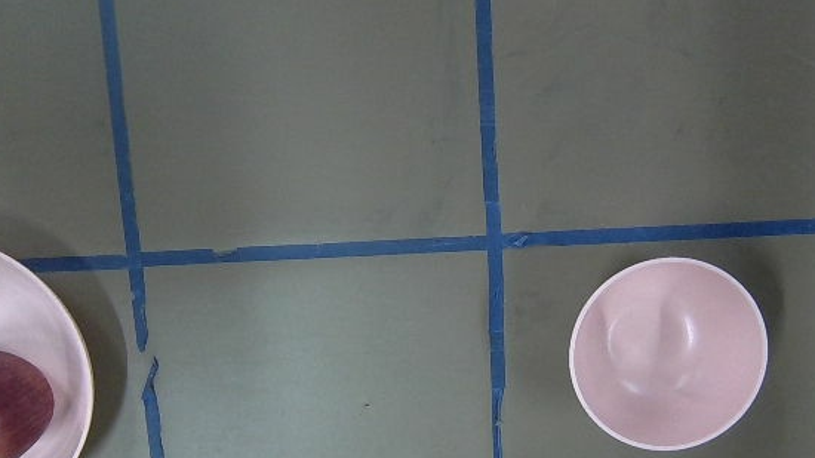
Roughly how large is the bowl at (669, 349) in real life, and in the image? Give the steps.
True size ~ 12.1 cm
Opposite edges: (569, 354), (766, 354)
Size in pixels = 766 - 569 = 197 px
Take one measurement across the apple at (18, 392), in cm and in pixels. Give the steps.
True size ~ 6.6 cm
Opposite edges: (18, 357), (18, 457)
Size in pixels = 457 - 357 = 100 px
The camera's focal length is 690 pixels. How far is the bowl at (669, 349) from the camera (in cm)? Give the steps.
Distance = focal length * true size / size in pixels = 690 * 12.1 / 197 = 42.4 cm
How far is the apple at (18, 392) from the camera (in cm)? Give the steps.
Distance = focal length * true size / size in pixels = 690 * 6.6 / 100 = 45.5 cm
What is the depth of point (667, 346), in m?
0.463
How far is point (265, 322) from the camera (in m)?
0.467
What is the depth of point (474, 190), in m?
0.451
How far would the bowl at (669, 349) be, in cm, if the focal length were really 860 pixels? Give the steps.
Distance = focal length * true size / size in pixels = 860 * 12.1 / 197 = 52.8 cm
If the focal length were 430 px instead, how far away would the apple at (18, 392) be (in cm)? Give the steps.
Distance = focal length * true size / size in pixels = 430 * 6.6 / 100 = 28.4 cm
